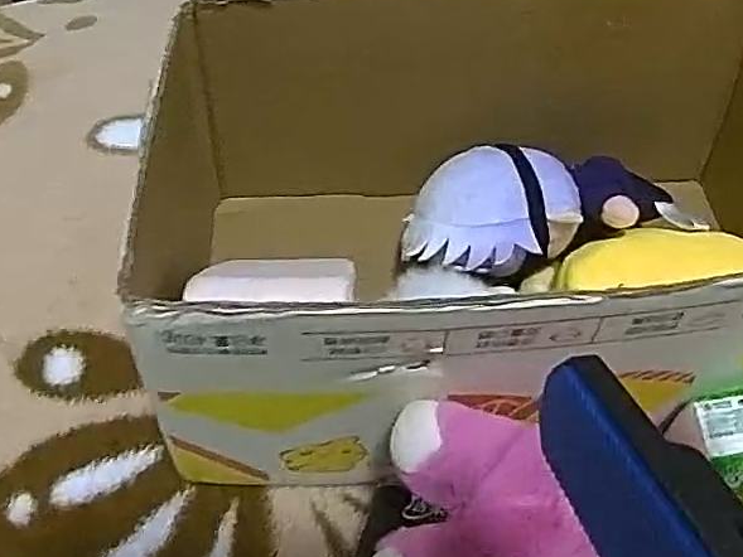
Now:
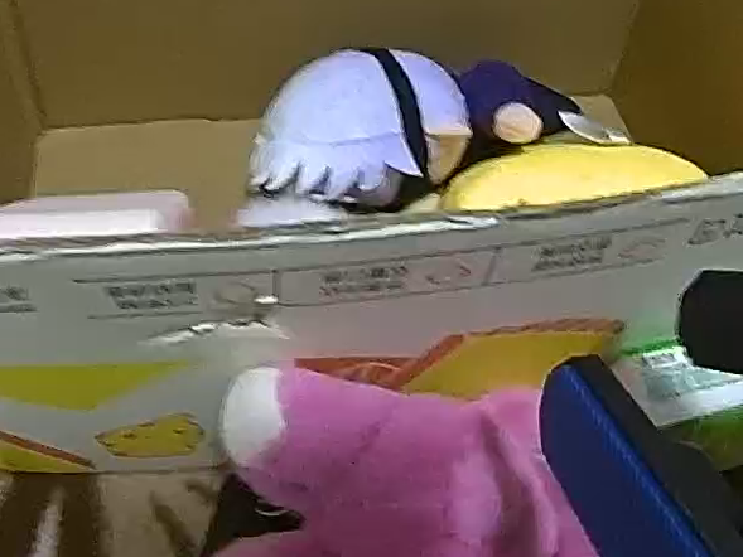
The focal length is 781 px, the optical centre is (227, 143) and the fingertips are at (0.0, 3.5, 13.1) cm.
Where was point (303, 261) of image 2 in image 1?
[466, 323]
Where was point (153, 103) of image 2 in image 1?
[317, 180]
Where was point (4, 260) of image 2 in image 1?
[254, 317]
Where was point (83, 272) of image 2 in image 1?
[311, 327]
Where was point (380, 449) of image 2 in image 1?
[508, 464]
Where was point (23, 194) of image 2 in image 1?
[214, 254]
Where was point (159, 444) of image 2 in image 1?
[328, 461]
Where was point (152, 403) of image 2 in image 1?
[330, 428]
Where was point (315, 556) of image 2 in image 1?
[458, 540]
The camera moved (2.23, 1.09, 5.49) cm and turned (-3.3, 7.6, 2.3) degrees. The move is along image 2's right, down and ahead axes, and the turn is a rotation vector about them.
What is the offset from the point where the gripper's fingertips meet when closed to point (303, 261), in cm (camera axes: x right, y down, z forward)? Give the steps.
Match in image 1: (466, 323)
Lens distortion: too large to triangulate
Depth ≈ 13.3 cm
Right of the camera = (x − centre x) × depth / focal length = (303 − 227) × 13.3 / 781 = 1.3 cm
Down from the camera = (y − centre y) × depth / focal length = (261 − 143) × 13.3 / 781 = 2.0 cm
From the fingertips = (right, down, depth) − fingertips = (1.3, 2.0, 13.3) − (0.0, 3.5, 13.1) = (1.3, -1.5, 0.2) cm
Between the fingers? maybe
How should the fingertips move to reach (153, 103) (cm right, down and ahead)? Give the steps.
Match in image 1: (317, 180)
Lens distortion: small
With the camera's turn undone = (317, 180) rotated by (3.3, -7.6, -2.3) degrees = (213, 133)
Shift in x = 213 − 153 = 60 px
Pixels from centre = 213 − 227 = -14 px
Depth = (focal length × move right − pixels from centre × move ahead) / shift = (781 × 2.23 − (-14) × 5.49) / 60 = (1741.63 − (-76.86)) / 60 = 1818.49 / 60 = 30.3 cm
Right of the camera = (x − centre x) × depth / focal length = (153 − 227) × 30.3 / 781 = -2.9 cm
Down from the camera = (y − centre y) × depth / focal length = (103 − 143) × 30.3 / 781 = -1.6 cm
From the fingertips = (right, down, depth) − fingertips = (-2.9, -1.6, 30.3) − (0.0, 3.5, 13.1) = (-2.9, -5.1, 17.2) cm
Between the fingers? no
